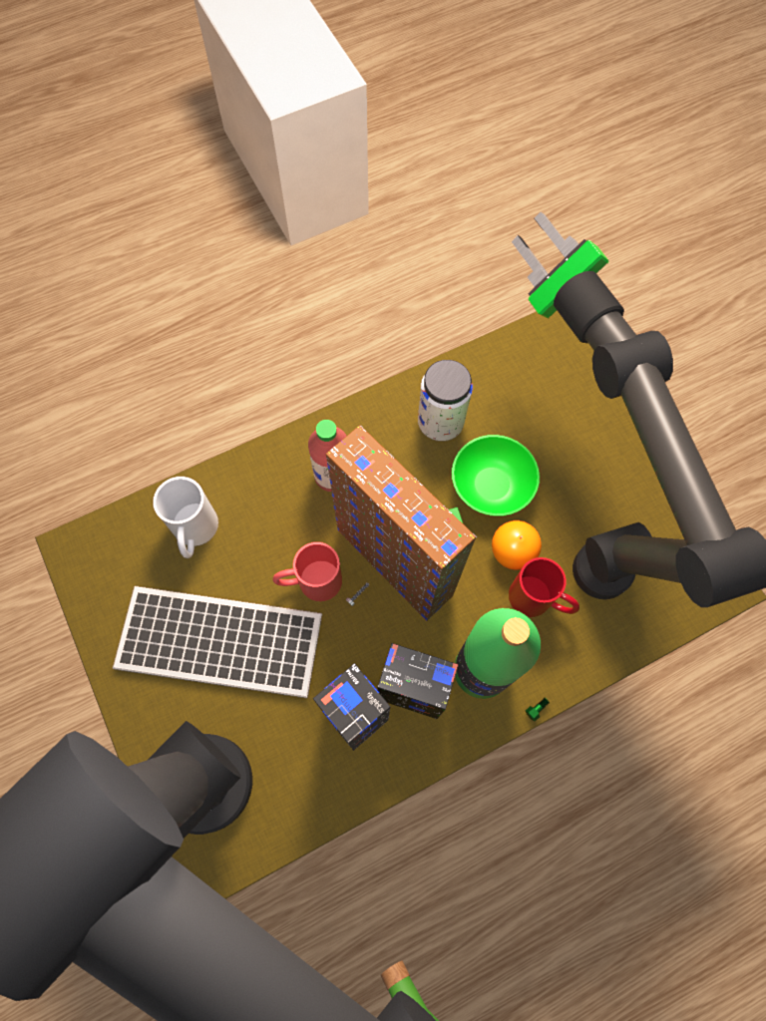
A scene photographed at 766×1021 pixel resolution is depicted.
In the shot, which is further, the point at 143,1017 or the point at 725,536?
the point at 143,1017

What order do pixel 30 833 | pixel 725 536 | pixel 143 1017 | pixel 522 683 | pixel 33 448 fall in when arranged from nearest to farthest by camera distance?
pixel 30 833
pixel 725 536
pixel 522 683
pixel 143 1017
pixel 33 448

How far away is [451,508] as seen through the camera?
49.84 inches

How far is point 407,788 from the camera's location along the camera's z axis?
111.5cm

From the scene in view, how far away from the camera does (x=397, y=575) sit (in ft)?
3.722

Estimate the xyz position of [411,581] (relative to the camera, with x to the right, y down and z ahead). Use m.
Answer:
(0.041, 0.102, 1.089)

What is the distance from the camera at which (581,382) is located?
1349mm

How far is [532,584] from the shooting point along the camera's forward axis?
1.218 metres

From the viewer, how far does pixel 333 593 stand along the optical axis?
1.195 meters

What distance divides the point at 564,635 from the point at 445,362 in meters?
0.469

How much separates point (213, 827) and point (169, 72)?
2.504 m

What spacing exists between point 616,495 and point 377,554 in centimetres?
43.3

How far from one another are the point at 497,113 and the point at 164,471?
162.2cm

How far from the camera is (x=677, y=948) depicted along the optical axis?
1.691m

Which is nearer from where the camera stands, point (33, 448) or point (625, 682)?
point (625, 682)

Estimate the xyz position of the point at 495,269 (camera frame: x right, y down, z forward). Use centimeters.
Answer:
(34.1, -73.3, 231.2)

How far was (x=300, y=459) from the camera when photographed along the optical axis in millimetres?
1295
